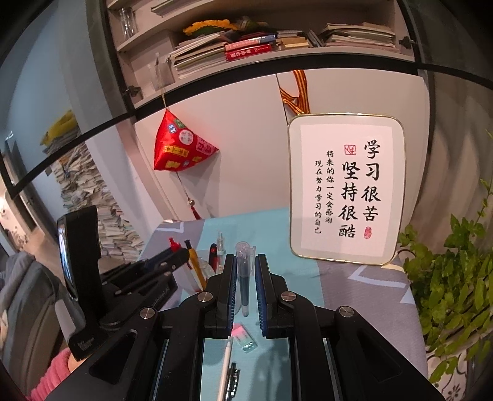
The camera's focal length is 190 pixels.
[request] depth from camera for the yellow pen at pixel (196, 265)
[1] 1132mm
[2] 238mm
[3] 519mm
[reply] [2] 238mm
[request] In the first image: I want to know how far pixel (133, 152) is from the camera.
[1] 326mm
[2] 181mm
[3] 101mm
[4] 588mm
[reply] [4] 588mm
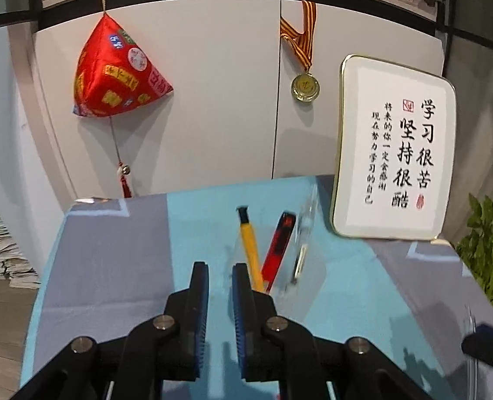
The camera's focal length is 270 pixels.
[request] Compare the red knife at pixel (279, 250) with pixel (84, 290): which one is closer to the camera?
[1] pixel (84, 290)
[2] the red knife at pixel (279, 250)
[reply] [2] the red knife at pixel (279, 250)
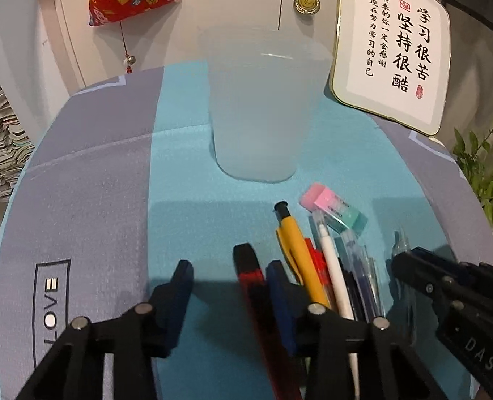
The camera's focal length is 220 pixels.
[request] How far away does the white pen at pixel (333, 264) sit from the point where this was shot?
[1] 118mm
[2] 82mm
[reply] [1] 118mm
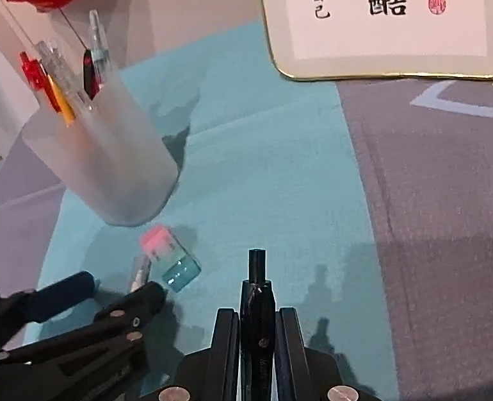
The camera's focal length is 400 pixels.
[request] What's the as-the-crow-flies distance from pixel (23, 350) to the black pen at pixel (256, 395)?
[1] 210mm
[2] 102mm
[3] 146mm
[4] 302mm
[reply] [2] 102mm
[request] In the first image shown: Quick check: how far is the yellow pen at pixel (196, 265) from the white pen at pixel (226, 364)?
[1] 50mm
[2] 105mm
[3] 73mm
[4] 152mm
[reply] [4] 152mm
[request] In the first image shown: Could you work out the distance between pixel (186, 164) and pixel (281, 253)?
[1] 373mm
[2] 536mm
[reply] [1] 373mm
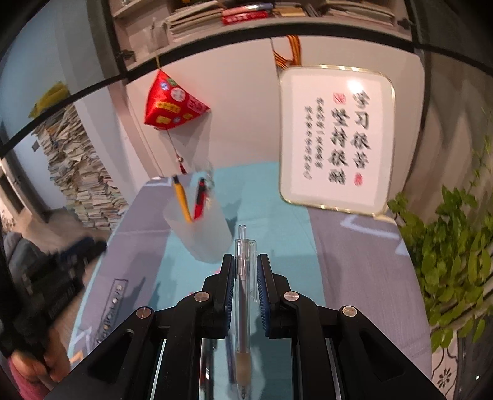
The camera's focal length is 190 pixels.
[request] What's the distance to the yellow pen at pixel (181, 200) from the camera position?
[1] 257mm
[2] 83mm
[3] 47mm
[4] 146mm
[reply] [1] 257mm
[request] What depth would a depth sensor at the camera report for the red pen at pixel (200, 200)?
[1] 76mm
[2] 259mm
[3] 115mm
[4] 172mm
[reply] [2] 259mm
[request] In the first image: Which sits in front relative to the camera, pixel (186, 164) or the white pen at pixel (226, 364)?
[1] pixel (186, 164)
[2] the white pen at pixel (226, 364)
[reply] [2] the white pen at pixel (226, 364)
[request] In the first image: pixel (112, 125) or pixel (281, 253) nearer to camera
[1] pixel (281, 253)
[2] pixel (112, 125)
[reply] [1] pixel (281, 253)
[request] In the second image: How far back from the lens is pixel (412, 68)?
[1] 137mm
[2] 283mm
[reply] [2] 283mm
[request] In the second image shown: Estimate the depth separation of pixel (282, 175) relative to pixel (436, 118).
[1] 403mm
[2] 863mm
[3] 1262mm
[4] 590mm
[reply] [1] 403mm
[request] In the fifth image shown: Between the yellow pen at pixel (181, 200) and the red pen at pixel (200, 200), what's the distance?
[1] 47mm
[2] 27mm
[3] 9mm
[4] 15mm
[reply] [2] 27mm
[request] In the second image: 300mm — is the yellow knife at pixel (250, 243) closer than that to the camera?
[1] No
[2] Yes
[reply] [2] Yes
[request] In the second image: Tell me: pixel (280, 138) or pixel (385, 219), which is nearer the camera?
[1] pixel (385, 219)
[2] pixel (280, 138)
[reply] [1] pixel (385, 219)
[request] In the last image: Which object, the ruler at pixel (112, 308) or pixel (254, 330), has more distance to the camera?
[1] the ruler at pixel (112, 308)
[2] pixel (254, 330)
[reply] [1] the ruler at pixel (112, 308)
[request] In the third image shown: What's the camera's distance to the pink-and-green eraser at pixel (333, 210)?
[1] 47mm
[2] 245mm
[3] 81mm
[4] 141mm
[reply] [4] 141mm
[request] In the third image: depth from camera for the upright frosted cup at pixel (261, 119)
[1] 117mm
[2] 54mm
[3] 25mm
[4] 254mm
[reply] [1] 117mm
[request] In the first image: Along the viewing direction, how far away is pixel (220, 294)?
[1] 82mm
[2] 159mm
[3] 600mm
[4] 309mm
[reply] [1] 82mm
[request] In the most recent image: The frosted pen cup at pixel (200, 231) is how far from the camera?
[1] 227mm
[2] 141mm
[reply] [1] 227mm
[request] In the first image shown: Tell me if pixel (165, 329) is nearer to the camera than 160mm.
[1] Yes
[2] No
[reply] [1] Yes
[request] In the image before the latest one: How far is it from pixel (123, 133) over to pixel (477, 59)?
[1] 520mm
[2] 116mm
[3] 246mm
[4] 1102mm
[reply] [3] 246mm
